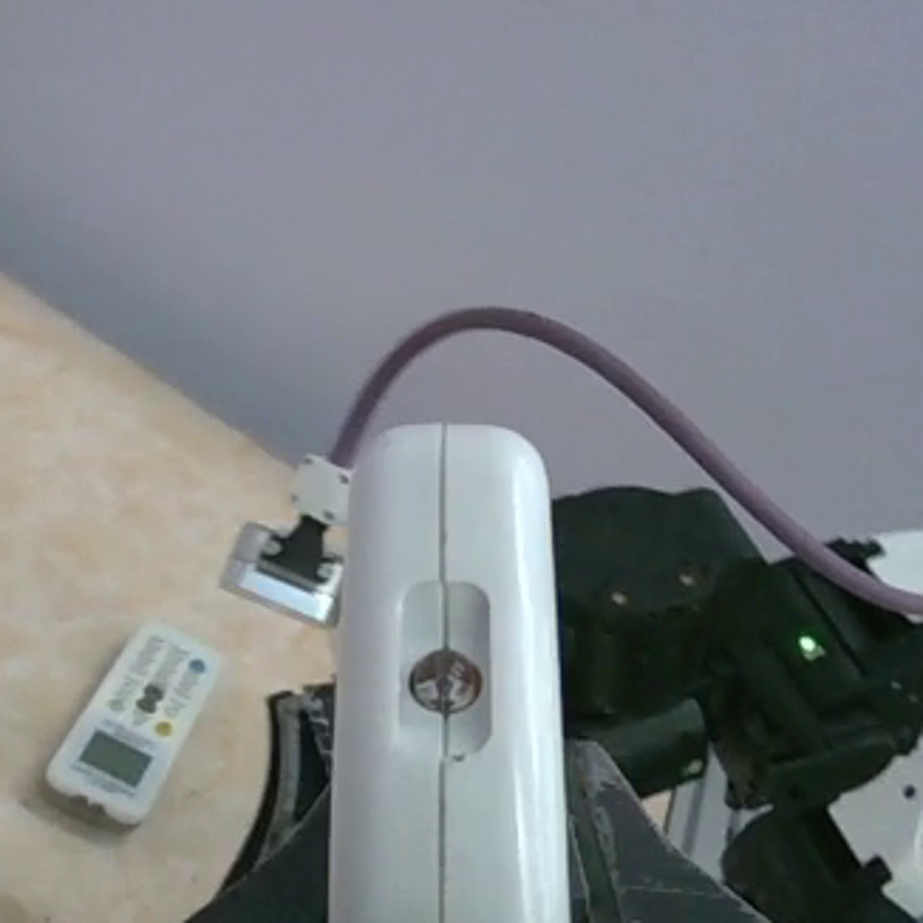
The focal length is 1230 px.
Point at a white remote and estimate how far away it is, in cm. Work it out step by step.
Pixel: (123, 740)
Edge pixels: (92, 699), (183, 746)
Apparent size = sqrt((183 - 92)^2 + (746 - 699)^2) = 102 px
True size: about 4.9 cm
Distance = focal length * true size / apparent size = 1230 * 4.9 / 102 = 59.1 cm
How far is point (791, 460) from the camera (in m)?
0.836
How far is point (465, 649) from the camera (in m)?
0.093
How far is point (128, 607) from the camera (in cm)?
68.1
